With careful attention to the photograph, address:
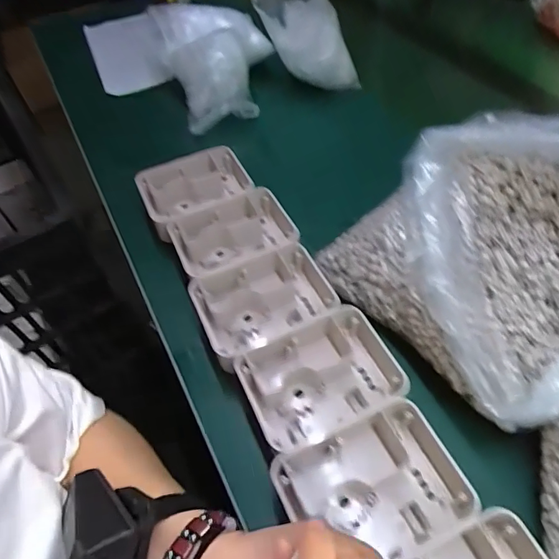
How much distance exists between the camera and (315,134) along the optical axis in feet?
2.75

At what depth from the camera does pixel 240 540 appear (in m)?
0.25

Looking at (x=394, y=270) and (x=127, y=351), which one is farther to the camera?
(x=127, y=351)

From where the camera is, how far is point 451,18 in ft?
2.54

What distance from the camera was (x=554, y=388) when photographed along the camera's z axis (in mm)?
327

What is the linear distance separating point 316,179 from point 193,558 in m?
0.79

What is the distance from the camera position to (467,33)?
2.551ft

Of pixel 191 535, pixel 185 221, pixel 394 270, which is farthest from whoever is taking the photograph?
pixel 185 221

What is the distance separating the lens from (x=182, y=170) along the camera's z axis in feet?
1.81

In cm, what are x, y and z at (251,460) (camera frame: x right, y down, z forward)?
(-2.8, 17.8, 44.4)

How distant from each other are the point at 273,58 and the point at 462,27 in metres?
0.35

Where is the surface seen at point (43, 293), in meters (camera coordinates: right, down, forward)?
(-0.278, 0.017, 0.533)

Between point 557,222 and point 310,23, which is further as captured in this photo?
point 310,23

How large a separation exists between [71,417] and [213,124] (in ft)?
1.43

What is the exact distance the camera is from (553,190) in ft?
1.41

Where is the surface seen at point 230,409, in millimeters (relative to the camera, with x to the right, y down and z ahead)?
(-49, 129, 449)

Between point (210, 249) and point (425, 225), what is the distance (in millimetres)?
240

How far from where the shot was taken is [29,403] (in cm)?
28.4

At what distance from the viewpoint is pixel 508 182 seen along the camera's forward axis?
43.2cm

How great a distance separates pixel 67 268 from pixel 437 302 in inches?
14.67

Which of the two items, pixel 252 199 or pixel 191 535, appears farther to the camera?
pixel 252 199

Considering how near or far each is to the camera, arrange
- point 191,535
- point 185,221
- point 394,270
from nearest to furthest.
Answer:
1. point 191,535
2. point 394,270
3. point 185,221

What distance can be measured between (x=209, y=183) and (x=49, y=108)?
2.546 ft
